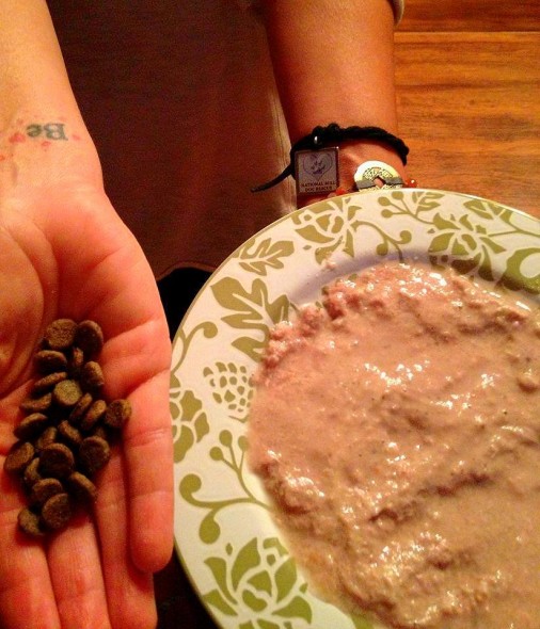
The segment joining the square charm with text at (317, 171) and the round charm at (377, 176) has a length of 1 inch.
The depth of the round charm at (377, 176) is 14 inches.
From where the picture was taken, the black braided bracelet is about 14 inches away.
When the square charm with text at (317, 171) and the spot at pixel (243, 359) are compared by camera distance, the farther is the square charm with text at (317, 171).
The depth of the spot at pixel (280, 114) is 15 inches.
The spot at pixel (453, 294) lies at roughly 13 inches from the camera.
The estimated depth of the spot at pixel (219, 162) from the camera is 15 inches.
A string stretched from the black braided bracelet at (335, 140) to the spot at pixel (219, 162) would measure 2 inches.
